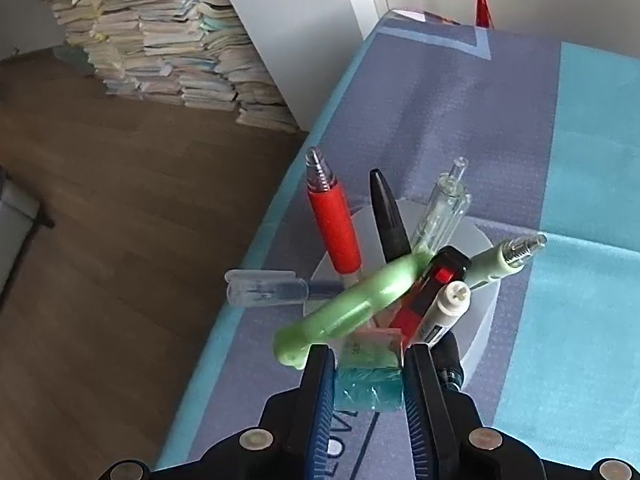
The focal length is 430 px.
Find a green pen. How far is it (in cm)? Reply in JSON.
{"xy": [389, 284], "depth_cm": 14.7}
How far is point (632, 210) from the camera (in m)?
0.240
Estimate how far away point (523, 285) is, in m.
0.240
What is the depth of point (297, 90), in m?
0.801
